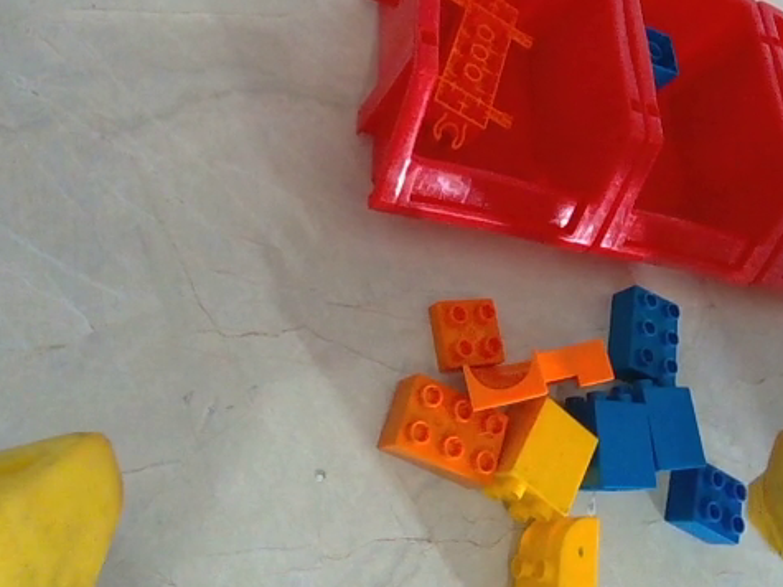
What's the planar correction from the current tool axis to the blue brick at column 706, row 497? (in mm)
Move the gripper 135 mm right and 191 mm down.
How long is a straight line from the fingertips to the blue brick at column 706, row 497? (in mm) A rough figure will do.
283 mm in a straight line.
